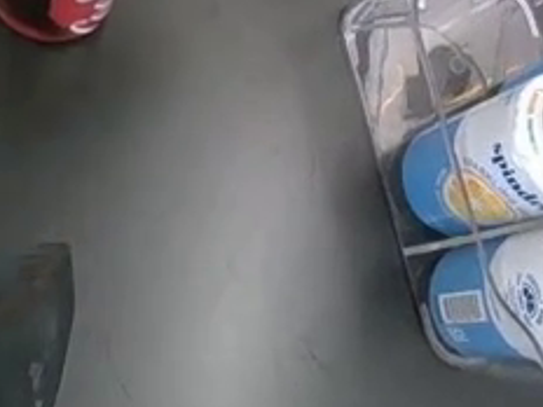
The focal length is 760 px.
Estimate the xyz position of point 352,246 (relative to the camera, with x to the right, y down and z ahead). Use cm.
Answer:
(4.6, 2.4, 43.9)

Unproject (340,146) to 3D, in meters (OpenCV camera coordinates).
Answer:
(0.040, -0.034, 0.449)

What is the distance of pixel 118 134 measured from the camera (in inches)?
15.80

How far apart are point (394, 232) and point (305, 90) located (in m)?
0.099

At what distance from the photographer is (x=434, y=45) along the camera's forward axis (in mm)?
481

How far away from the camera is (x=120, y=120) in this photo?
0.403m

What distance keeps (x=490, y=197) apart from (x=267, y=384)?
5.90 inches

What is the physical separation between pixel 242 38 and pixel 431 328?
0.651ft

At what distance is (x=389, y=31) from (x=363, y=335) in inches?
7.31

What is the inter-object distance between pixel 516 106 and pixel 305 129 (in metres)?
0.128

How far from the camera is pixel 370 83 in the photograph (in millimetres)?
459

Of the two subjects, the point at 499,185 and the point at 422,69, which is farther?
the point at 422,69

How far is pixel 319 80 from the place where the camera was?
452mm

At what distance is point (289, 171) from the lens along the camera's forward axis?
434mm

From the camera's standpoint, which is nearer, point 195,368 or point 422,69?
point 195,368

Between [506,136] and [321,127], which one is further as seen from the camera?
[321,127]

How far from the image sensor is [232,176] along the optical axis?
42.1 cm

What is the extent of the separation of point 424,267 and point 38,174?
0.727ft

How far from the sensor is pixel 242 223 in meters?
0.418

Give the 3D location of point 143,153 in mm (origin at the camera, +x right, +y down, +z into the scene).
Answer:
(-69, -27, 404)

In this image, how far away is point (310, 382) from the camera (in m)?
0.416
